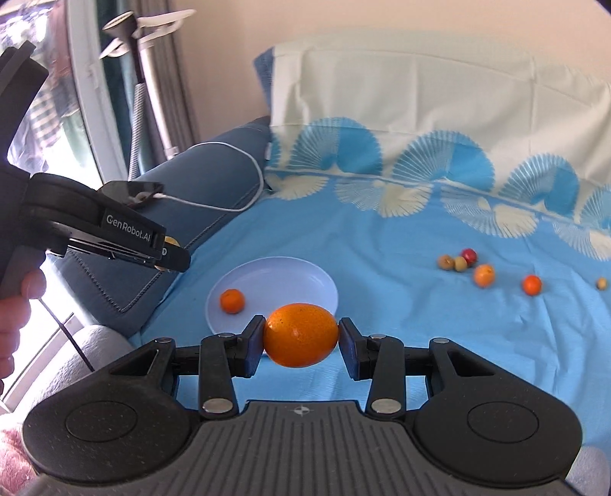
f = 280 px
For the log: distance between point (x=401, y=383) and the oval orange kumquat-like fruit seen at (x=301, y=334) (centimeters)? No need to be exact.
6 centimetres
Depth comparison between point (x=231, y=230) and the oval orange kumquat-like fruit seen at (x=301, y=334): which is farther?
Point (x=231, y=230)
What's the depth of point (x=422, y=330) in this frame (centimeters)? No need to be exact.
36 centimetres
